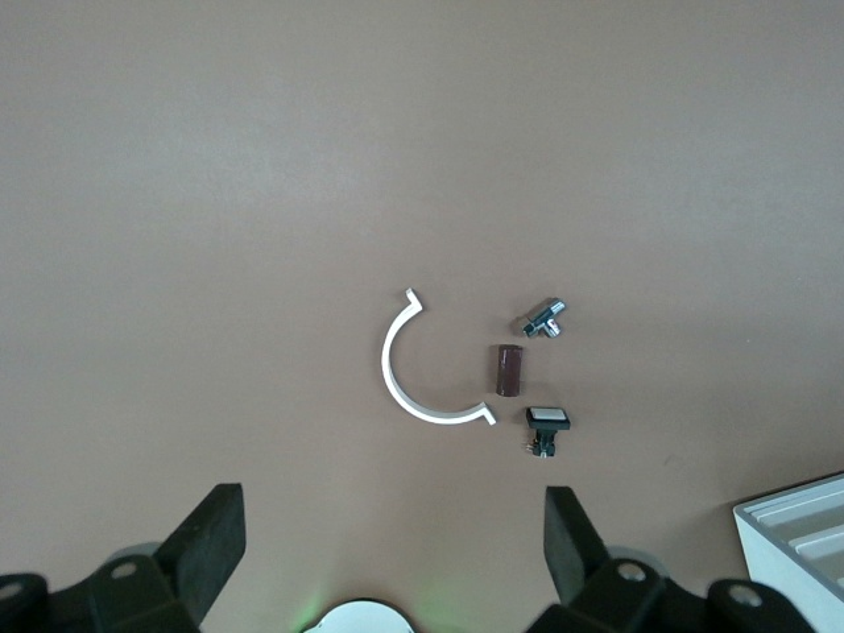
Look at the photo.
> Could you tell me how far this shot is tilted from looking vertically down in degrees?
10°
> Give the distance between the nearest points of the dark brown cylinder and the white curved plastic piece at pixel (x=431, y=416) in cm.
2.1 cm
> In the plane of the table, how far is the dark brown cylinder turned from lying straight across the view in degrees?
90°
